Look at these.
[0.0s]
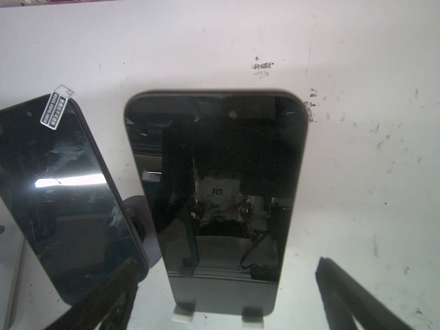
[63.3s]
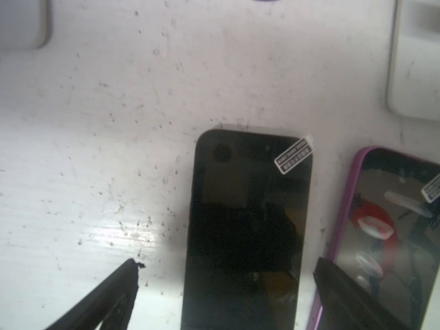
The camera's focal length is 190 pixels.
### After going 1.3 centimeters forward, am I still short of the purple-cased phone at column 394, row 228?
yes

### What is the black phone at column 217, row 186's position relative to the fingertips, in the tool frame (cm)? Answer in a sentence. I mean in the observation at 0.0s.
It needs 0.4 centimeters to the left, 3.9 centimeters up and 1.1 centimeters forward.

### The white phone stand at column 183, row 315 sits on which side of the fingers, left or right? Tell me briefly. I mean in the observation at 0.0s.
Looks like left.

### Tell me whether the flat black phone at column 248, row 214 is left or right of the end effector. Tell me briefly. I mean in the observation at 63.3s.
Right, judging by the image.

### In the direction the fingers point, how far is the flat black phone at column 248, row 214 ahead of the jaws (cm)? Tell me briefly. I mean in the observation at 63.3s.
Estimated 2.8 centimeters.

